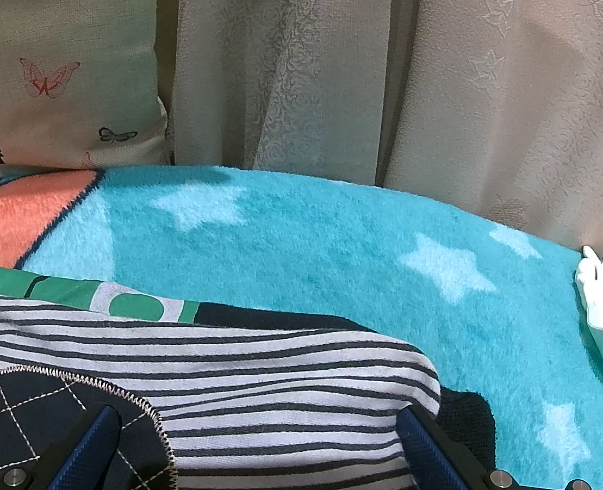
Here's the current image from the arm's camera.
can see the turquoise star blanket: yes
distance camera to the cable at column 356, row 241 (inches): not in the image
